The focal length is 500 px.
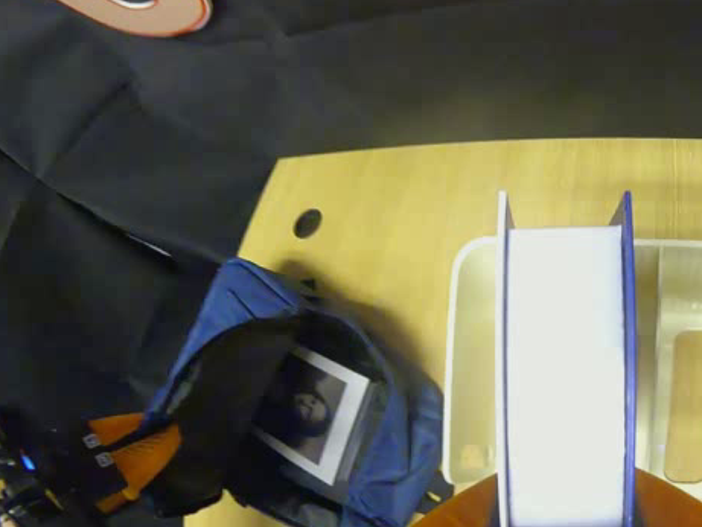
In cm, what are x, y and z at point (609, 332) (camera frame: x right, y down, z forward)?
(6.3, 2.0, 10.8)

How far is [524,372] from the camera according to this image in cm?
11.4

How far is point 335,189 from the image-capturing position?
0.80 meters

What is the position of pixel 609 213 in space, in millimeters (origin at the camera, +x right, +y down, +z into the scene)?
(308, -71, 527)

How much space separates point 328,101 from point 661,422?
59.2 centimetres

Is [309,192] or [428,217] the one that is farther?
[309,192]

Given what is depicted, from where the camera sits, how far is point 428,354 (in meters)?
0.60

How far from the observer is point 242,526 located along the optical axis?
697mm

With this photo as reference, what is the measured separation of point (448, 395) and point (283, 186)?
60.8cm

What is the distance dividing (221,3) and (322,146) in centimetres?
40.2

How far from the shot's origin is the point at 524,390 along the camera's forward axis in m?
0.11

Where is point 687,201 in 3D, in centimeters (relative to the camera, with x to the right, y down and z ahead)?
(38.9, -8.9, 47.3)

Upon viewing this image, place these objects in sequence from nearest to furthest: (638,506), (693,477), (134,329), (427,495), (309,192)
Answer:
1. (638,506)
2. (693,477)
3. (427,495)
4. (309,192)
5. (134,329)

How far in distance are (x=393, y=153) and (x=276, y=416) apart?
0.47m

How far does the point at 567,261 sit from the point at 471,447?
1.164 ft

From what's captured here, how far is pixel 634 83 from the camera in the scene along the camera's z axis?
39.5 cm

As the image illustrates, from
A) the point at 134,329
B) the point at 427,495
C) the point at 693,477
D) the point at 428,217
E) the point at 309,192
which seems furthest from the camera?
the point at 134,329

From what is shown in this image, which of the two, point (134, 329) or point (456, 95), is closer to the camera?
point (456, 95)

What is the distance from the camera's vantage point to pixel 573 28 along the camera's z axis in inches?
13.33

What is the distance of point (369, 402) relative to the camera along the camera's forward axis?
0.57 meters

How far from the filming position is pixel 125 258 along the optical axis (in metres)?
0.87

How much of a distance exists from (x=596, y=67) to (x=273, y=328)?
44.8 centimetres

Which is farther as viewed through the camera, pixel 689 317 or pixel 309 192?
pixel 309 192
